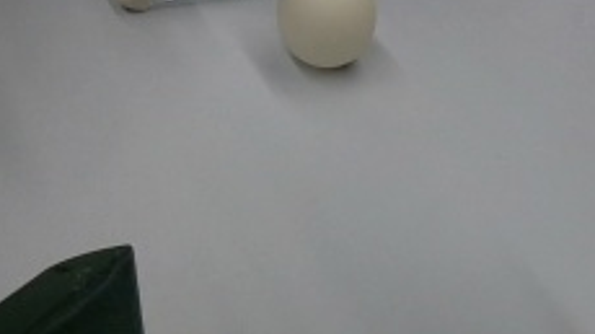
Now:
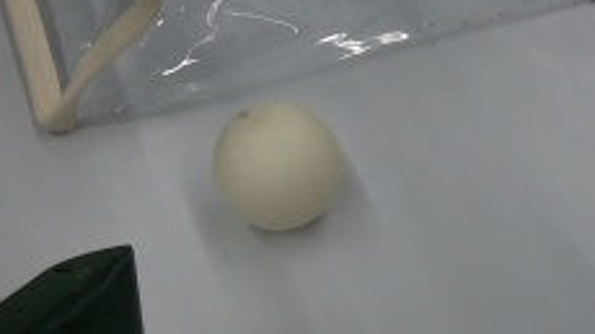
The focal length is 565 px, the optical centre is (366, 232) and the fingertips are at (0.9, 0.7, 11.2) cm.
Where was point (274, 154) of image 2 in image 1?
out of view
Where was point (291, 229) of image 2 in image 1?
[334, 67]
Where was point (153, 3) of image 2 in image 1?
out of view
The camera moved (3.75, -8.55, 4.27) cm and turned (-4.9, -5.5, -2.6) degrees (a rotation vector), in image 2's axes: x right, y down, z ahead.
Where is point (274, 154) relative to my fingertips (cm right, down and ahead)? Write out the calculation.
Match in image 1: out of view, so can't triangulate
Depth ≈ 15.9 cm
Right of the camera = (x − centre x) × depth / focal length = (274 − 366) × 15.9 / 565 = -2.6 cm
Down from the camera = (y − centre y) × depth / focal length = (154 − 232) × 15.9 / 565 = -2.2 cm
Offset = (right, down, depth) − fingertips = (-2.6, -2.2, 15.9) − (0.9, 0.7, 11.2) = (-3.5, -2.9, 4.7) cm
Is that point where the fingertips would close? no
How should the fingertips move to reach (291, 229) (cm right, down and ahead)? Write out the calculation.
Match in image 1: (334, 67)
Lens distortion: small
Corrected for the turn = (334, 67) rotated by (4.9, 5.5, 2.6) degrees = (397, 13)
Shift in y = 13 − 229 = -216 px
Pixels from centre = 13 − 232 = -219 px
Depth = (focal length × move down − pixels from centre × move ahead) / shift = (565 × (-8.55) − (-219) × 4.27) / (-216) = (-4830.75 − (-935.13)) / (-216) = -3895.62 / (-216) = 18.0 cm
Right of the camera = (x − centre x) × depth / focal length = (291 − 366) × 18.0 / 565 = -2.4 cm
Down from the camera = (y − centre y) × depth / focal length = (229 − 232) × 18.0 / 565 = -0.1 cm
Offset = (right, down, depth) − fingertips = (-2.4, -0.1, 18.0) − (0.9, 0.7, 11.2) = (-3.3, -0.8, 6.8) cm
Is that point where the fingertips would close? no
